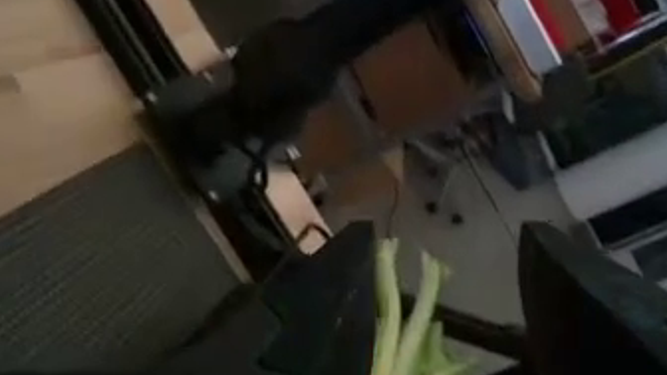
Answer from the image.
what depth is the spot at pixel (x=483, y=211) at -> Approximately 425.2 cm.
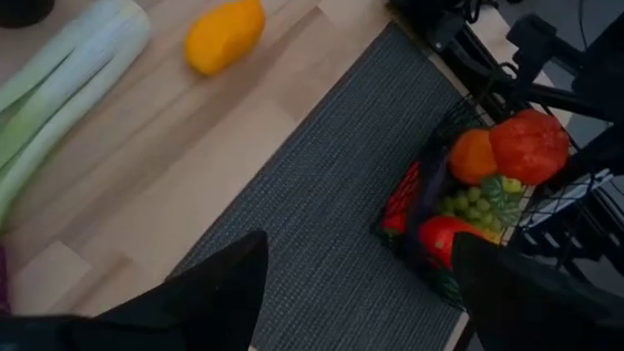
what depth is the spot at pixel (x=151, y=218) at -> Approximately 38.3 cm.
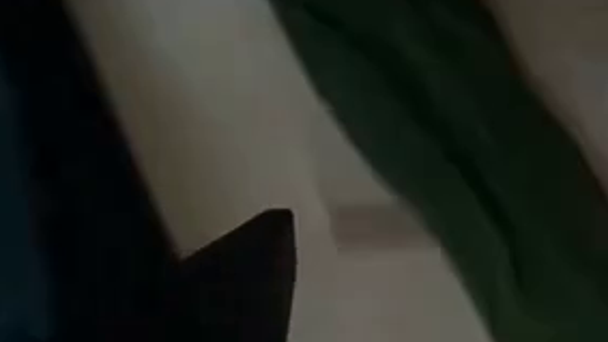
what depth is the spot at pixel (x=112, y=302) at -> Approximately 16.2 cm.
